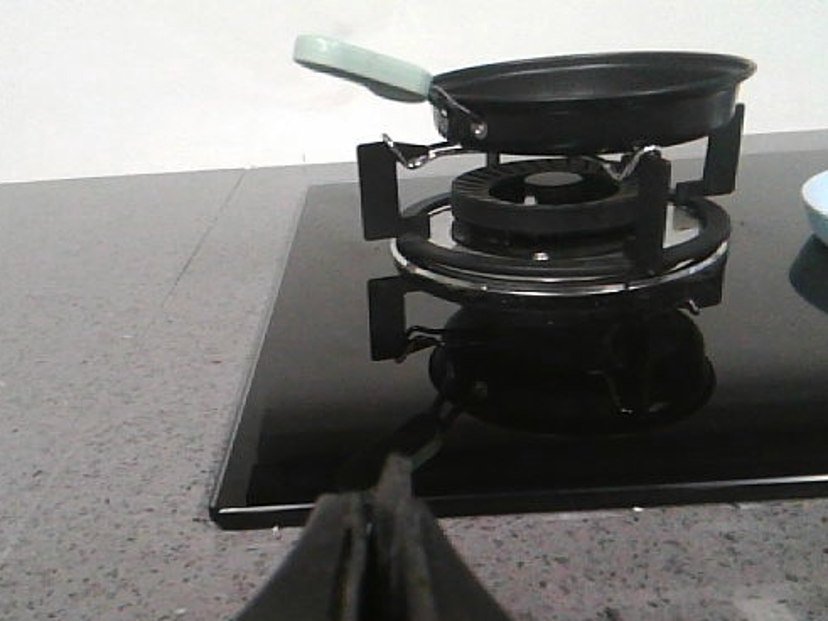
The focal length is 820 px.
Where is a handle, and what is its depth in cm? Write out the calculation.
Position in the image: (397, 80)
Edge pixels: (296, 46), (427, 90)
Apparent span = √((427 - 296)² + (90 - 46)²) = 138 px
Actual span ≈ 6.1 cm
Depth = focal length × actual span / apparent span = 820 × 6.1 / 138 = 36.2 cm
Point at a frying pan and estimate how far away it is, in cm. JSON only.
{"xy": [520, 122], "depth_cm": 35.4}
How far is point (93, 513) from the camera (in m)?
0.26
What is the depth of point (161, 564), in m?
0.23
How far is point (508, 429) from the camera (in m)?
0.28
